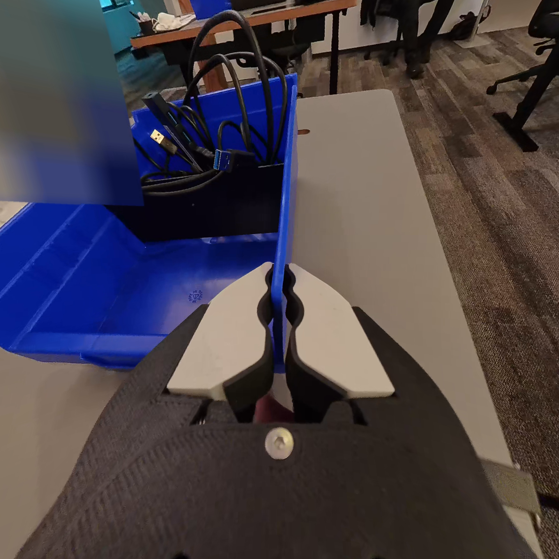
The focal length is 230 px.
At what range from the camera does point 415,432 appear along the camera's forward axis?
0.056m

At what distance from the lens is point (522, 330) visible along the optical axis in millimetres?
906

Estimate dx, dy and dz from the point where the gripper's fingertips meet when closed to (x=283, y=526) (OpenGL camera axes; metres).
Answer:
(0.001, -0.050, 0.105)

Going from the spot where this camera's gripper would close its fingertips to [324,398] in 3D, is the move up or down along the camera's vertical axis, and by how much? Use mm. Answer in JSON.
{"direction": "down", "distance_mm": 43}

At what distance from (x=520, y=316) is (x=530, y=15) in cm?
458.5

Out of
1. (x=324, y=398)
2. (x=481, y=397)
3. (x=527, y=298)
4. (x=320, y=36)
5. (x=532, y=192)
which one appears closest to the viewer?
(x=324, y=398)

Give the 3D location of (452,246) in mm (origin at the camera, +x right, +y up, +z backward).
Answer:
(874, 167, -1185)

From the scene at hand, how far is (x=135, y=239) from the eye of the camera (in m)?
0.277

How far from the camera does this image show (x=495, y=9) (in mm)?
2947

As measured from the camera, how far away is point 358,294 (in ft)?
0.696

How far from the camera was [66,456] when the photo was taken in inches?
6.63

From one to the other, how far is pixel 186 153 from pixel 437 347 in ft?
0.918

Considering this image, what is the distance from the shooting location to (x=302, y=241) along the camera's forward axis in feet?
0.853

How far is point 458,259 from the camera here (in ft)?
3.714

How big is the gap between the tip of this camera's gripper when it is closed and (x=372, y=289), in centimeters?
10.9

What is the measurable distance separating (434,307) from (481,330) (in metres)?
1.013

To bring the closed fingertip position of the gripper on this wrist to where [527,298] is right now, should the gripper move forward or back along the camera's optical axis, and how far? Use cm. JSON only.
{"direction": "forward", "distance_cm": 83.1}

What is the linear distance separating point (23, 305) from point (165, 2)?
454.2 cm

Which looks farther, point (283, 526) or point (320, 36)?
point (320, 36)

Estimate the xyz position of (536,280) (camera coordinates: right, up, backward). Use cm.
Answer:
(111.1, -0.4, -101.5)

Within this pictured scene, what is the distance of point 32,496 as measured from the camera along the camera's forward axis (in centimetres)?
15.7

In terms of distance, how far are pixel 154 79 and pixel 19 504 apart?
18.413 ft

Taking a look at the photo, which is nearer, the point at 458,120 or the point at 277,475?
the point at 277,475

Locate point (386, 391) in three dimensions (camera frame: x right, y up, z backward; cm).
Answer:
(2.9, -3.1, -6.5)

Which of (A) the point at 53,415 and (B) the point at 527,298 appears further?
(B) the point at 527,298

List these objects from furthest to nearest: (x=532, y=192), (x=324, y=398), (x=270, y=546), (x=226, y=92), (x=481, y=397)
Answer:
(x=532, y=192) > (x=226, y=92) > (x=481, y=397) > (x=324, y=398) > (x=270, y=546)

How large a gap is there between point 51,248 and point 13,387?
0.422ft
